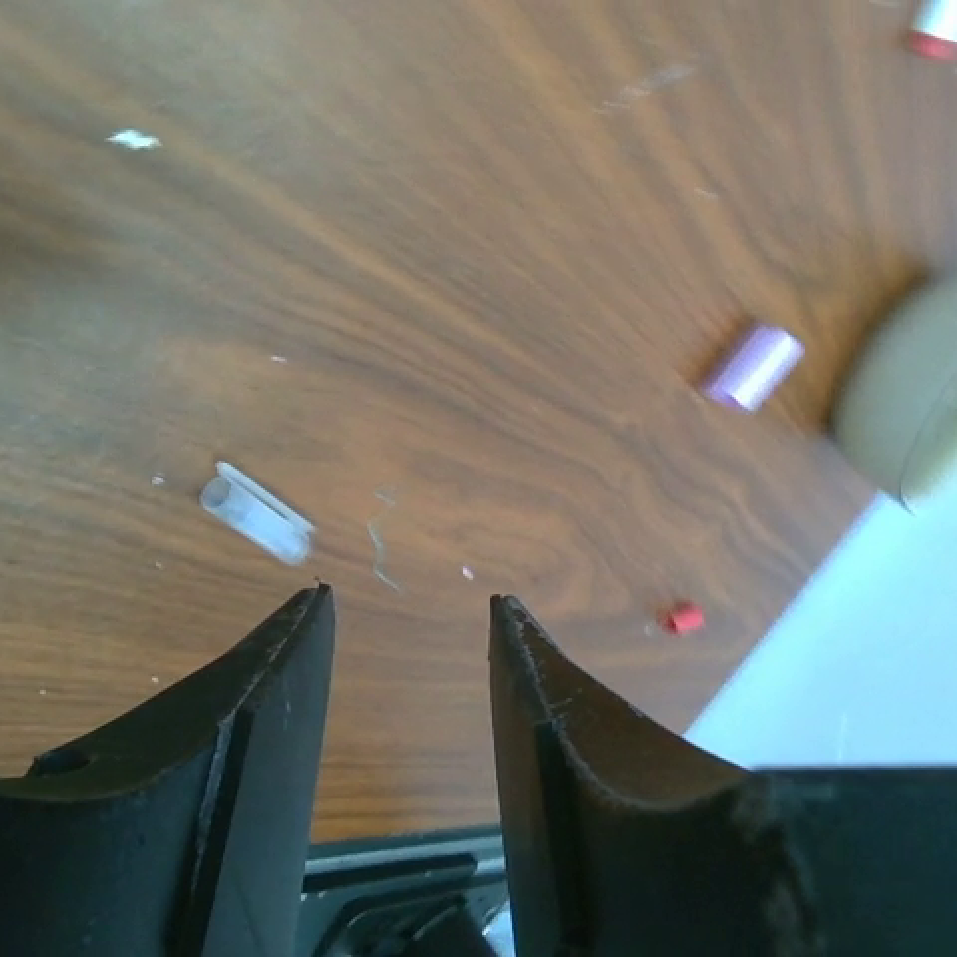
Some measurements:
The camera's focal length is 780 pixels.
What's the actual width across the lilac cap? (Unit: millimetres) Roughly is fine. 25
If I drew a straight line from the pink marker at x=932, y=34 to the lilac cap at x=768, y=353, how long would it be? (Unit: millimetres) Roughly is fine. 139
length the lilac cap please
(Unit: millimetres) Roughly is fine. 42
